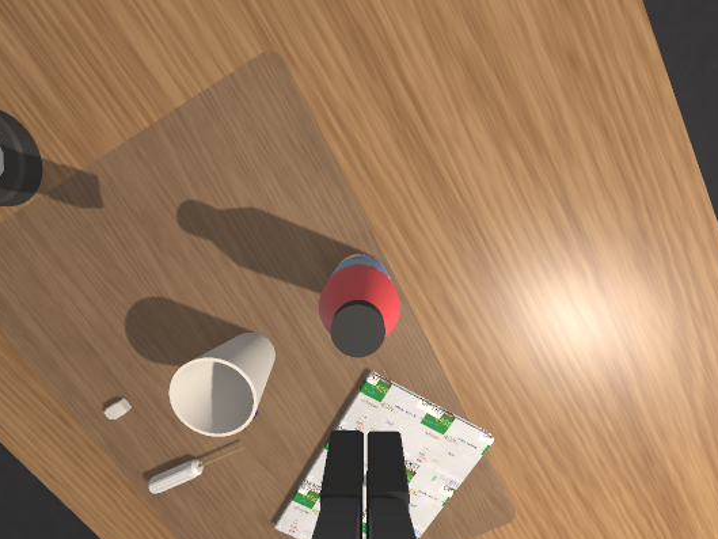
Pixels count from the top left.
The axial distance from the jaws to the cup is 220 millimeters.
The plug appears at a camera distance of 382 millimeters.
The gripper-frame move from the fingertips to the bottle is 4 millimeters left, 18 millimeters up and 90 millimeters forward.
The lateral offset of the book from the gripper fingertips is 70 millimeters right.
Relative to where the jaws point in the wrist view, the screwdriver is 224 millimeters down.
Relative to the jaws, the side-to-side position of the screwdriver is 220 millimeters left.
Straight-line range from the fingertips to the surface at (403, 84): 334 millimeters.
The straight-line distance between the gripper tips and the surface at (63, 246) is 415 millimeters.
